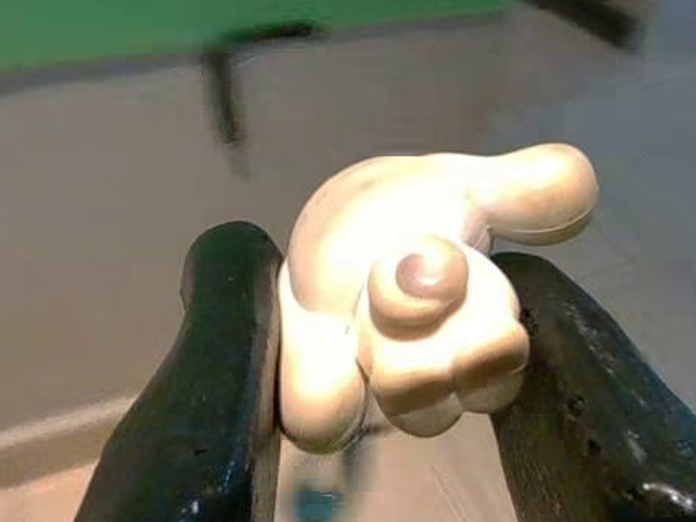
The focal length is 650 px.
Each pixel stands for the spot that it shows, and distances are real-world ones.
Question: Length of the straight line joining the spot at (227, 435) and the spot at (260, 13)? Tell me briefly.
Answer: Straight-line distance, the spot at (227, 435) to the spot at (260, 13): 0.516m.

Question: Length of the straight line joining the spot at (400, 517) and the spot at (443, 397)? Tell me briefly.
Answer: Straight-line distance, the spot at (400, 517) to the spot at (443, 397): 0.871m.

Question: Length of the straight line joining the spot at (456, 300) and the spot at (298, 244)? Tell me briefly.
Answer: Straight-line distance, the spot at (456, 300) to the spot at (298, 244): 0.024m.

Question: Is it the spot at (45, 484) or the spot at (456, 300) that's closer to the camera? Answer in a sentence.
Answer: When the spot at (45, 484) and the spot at (456, 300) are compared by distance to the camera, the closer is the spot at (456, 300).

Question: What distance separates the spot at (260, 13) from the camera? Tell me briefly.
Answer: The spot at (260, 13) lies at roughly 0.526m from the camera.

